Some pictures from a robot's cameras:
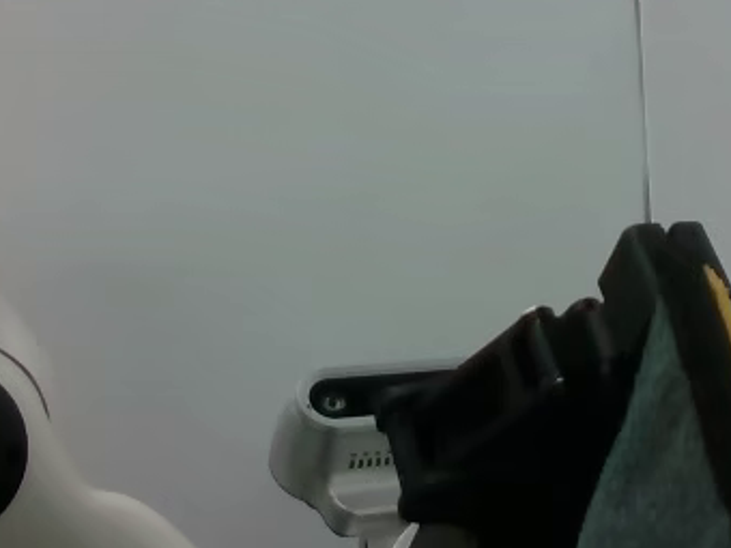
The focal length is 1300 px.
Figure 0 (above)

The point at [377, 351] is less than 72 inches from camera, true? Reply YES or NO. YES
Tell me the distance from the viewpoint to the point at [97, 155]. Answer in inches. It's about 29.4 inches away.
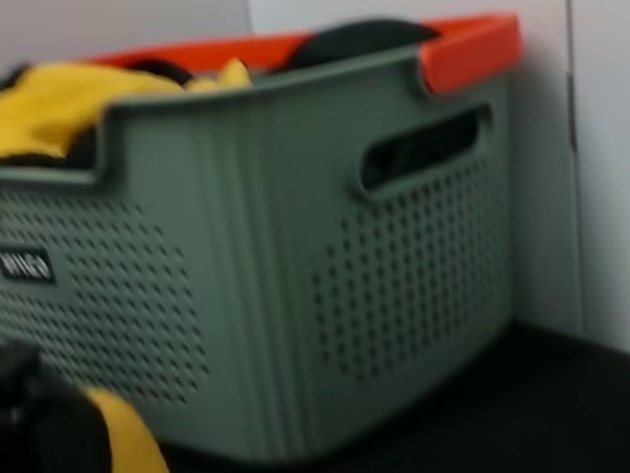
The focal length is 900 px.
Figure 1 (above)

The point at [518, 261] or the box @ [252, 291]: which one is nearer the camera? That would be the box @ [252, 291].
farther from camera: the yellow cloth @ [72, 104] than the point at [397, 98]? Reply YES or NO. YES
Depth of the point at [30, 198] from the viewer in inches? Roughly 18.8 inches.
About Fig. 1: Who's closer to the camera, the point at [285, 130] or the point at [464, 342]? The point at [285, 130], I think.
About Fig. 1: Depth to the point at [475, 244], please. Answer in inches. It's 20.3 inches away.
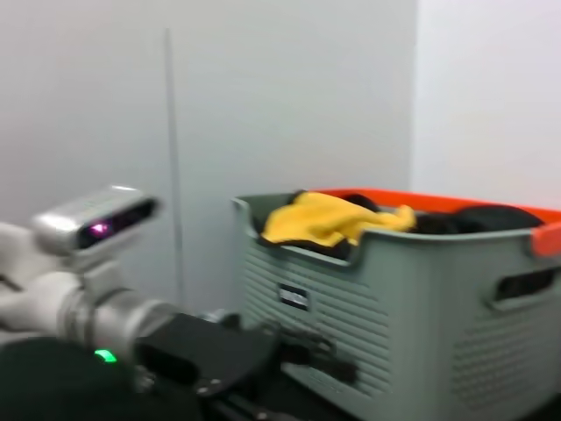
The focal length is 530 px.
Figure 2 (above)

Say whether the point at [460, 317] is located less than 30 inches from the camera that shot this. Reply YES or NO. YES
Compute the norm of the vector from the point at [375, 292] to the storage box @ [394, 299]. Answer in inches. Close to 0.8 inches.
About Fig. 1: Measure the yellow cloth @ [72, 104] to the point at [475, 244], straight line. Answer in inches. Close to 10.3 inches.
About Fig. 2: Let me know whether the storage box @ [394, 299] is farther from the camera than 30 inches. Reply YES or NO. NO
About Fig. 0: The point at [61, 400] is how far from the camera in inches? 29.2 inches.
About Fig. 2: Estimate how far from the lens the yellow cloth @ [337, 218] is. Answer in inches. 24.9 inches, roughly.
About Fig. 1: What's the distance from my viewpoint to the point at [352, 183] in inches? It's roughly 16.8 inches from the lens.
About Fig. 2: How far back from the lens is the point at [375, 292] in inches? The depth is 18.4 inches.
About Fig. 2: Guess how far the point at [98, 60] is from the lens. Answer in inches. About 27.8 inches from the camera.
